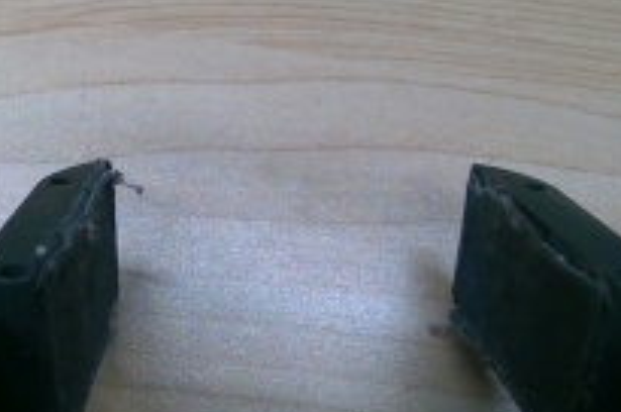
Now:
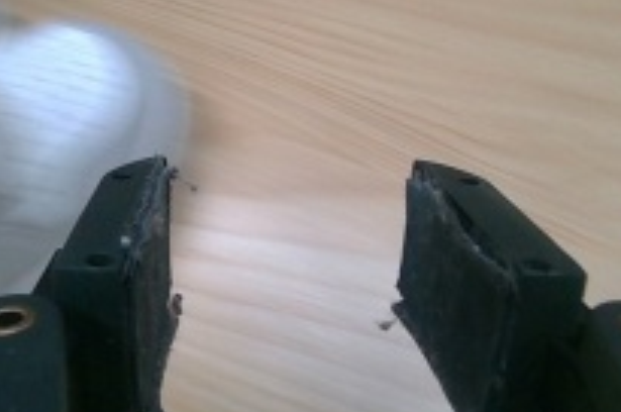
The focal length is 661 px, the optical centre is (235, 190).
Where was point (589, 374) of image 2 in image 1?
on the gripper
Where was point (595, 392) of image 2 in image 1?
on the gripper
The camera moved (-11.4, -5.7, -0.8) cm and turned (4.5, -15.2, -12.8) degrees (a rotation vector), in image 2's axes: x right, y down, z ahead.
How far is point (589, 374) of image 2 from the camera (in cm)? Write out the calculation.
Same point in image 1: it moves with the camera, so can't triangulate
Estimated depth ≈ 6.8 cm
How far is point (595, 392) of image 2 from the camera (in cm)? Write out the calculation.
Same point in image 1: it moves with the camera, so can't triangulate
Estimated depth ≈ 6.6 cm
